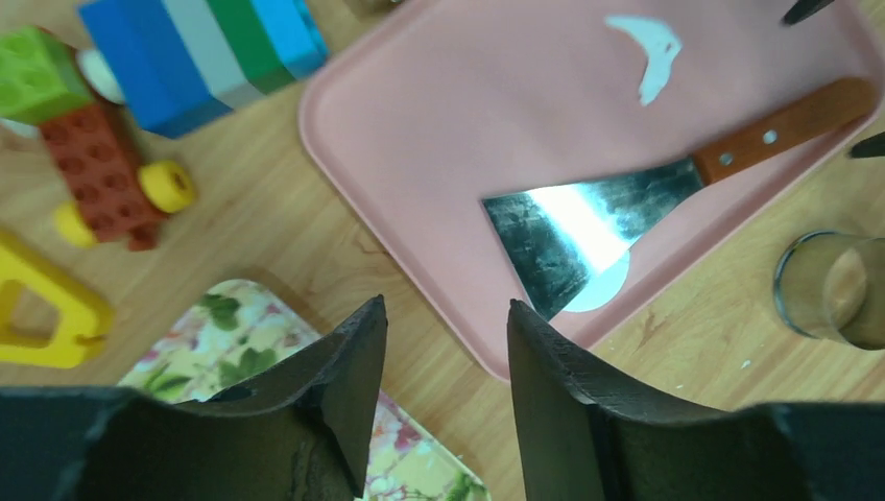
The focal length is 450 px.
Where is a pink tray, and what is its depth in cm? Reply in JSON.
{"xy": [474, 104], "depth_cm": 26.4}
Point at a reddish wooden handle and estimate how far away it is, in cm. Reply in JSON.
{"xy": [843, 101], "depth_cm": 26.7}
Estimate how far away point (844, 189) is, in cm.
28.8
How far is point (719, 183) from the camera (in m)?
0.28
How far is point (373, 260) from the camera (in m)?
0.27
